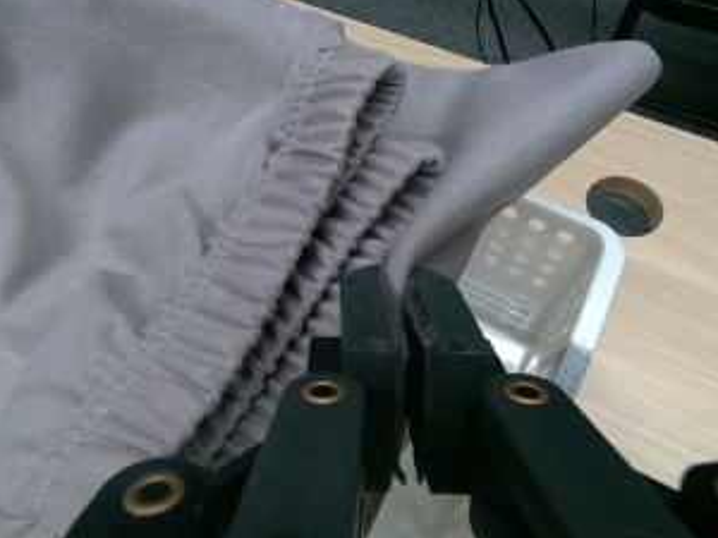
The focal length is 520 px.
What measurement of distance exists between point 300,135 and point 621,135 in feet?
1.083

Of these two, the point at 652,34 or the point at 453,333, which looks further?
the point at 652,34

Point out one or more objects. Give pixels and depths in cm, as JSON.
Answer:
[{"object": "basket", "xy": [544, 276], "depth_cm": 29.6}, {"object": "waistband", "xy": [283, 264], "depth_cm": 11.6}]

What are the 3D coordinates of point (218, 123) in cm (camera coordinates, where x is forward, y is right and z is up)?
(17.1, -4.6, 4.8)

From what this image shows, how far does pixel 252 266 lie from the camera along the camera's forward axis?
4.68 inches

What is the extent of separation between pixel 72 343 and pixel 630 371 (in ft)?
0.945

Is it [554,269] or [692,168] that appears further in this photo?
[692,168]

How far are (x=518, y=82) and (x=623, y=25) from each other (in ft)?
3.136

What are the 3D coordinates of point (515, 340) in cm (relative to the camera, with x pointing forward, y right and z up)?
(31.0, 9.3, -4.3)

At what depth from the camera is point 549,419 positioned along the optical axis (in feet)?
0.215

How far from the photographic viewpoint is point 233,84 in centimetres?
17.3

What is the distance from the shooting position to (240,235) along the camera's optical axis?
12.6 centimetres

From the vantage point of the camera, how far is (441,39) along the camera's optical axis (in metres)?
1.341

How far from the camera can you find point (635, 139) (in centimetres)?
38.1

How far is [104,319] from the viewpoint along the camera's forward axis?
0.133m

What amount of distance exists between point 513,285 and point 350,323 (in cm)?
24.8

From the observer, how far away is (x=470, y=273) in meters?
0.323

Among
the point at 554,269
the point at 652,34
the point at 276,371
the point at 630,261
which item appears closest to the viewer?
the point at 276,371
